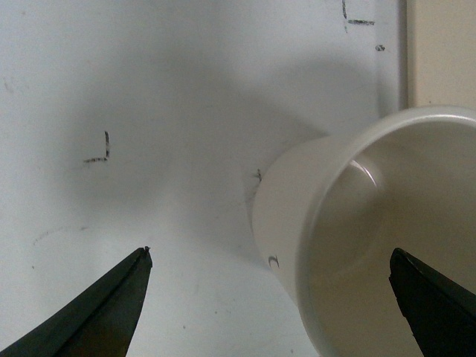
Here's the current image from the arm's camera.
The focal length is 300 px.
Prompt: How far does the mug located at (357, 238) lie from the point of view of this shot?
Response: 177 millimetres.

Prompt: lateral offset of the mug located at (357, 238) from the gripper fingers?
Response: 63 millimetres to the right.

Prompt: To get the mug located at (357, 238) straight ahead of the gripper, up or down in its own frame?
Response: Down.

